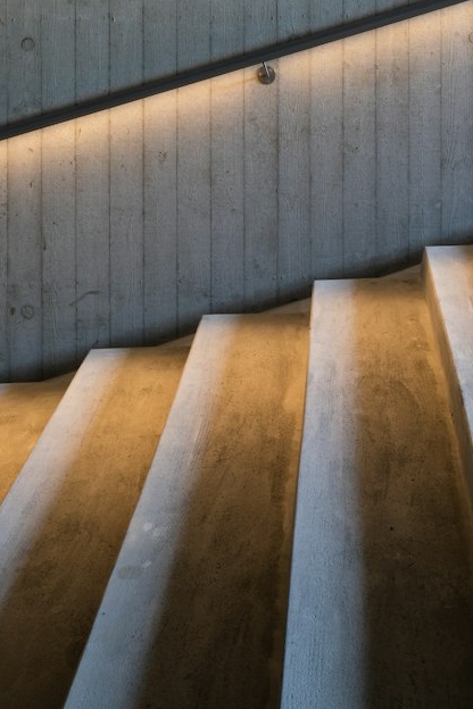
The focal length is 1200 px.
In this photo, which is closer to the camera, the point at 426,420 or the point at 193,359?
the point at 426,420

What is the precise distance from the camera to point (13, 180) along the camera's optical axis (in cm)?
358

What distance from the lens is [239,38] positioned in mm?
3516

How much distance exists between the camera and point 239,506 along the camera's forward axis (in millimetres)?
2193

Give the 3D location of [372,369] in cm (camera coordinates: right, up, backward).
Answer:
(30, -3, -263)

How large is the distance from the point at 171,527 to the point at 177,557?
12 cm

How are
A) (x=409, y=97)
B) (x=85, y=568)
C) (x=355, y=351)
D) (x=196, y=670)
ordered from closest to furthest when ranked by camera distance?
1. (x=196, y=670)
2. (x=85, y=568)
3. (x=355, y=351)
4. (x=409, y=97)

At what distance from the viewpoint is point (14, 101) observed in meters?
3.54

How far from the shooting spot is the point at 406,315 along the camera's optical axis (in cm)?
303

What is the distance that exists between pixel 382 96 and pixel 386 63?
10 cm

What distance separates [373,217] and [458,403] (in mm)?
1415

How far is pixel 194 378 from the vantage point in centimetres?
288

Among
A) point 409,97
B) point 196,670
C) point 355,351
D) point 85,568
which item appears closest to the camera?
point 196,670

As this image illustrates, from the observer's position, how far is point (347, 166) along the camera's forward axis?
353 centimetres

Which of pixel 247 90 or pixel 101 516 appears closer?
pixel 101 516

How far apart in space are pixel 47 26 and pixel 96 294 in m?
0.79

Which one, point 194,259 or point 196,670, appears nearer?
point 196,670

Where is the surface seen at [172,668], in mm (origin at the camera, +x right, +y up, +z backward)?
(-92, -450, -1708)

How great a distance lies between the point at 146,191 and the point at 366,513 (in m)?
1.83

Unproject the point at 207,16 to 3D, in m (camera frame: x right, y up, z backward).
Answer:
(-0.08, 0.99, -3.51)

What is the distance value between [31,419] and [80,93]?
997mm

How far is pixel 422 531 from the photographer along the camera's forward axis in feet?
6.22

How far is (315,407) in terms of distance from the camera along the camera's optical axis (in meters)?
2.41
